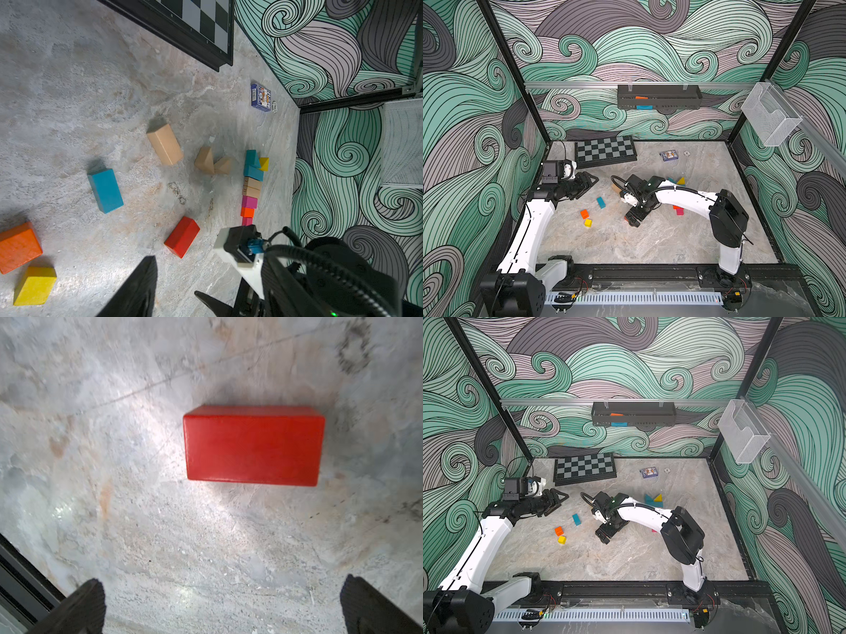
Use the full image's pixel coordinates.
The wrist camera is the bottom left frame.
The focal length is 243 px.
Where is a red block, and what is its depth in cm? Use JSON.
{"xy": [254, 445], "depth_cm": 10.7}
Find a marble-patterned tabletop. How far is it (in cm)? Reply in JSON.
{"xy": [54, 370], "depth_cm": 13.8}
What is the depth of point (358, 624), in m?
0.09
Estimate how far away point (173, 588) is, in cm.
17.4
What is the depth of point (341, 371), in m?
0.12
